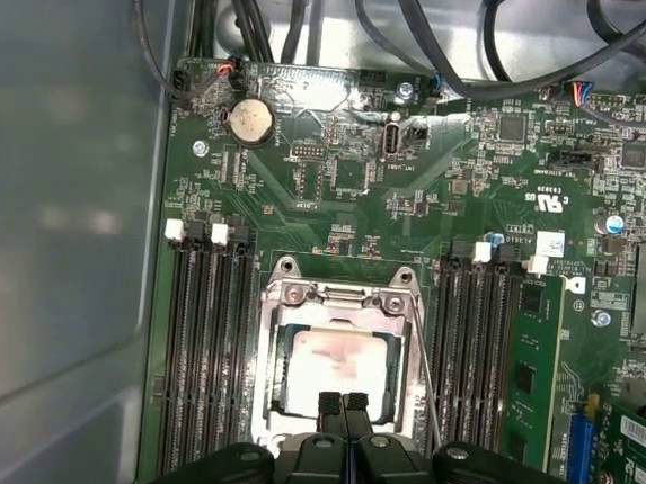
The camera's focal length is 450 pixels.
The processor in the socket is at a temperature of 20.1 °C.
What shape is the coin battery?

Round and flat

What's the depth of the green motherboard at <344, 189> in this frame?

Its depth is about 8.3 in.

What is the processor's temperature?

The processor is at 20.1 °C.

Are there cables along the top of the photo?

Yes, several dark cables

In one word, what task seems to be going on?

Assembly

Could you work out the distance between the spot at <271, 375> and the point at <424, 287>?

3.2 in or so.

